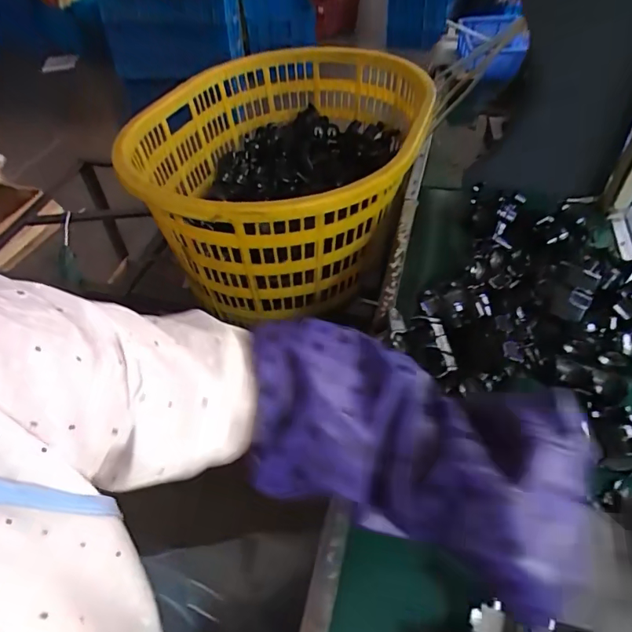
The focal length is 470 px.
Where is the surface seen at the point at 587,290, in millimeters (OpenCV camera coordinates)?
(283, -27, 486)

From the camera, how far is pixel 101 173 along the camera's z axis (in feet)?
4.742

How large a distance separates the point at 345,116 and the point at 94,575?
3.343 feet

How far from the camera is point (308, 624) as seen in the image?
1.144ft

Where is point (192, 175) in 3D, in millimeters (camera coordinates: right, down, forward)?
(-257, -293, 973)

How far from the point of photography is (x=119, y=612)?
234 millimetres

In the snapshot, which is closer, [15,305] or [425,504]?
[15,305]

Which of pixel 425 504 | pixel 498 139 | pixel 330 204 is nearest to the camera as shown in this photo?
pixel 425 504

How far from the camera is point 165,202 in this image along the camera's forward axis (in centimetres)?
61.4

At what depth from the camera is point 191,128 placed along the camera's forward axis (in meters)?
0.978

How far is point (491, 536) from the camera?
22.0cm

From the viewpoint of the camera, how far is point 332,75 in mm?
1102

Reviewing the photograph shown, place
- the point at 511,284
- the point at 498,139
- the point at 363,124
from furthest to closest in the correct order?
the point at 363,124 > the point at 498,139 > the point at 511,284

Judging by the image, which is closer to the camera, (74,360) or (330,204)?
(74,360)

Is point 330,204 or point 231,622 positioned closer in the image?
point 231,622

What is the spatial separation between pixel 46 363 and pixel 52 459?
4.4cm

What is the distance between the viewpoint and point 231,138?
3.479 feet

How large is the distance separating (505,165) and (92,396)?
2.395 feet

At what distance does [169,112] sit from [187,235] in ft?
1.181

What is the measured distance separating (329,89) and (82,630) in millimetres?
1132

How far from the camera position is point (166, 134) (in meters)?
0.907

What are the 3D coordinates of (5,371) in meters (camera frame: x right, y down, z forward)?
(-0.129, 0.023, 0.195)

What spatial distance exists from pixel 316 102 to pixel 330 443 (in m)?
1.016
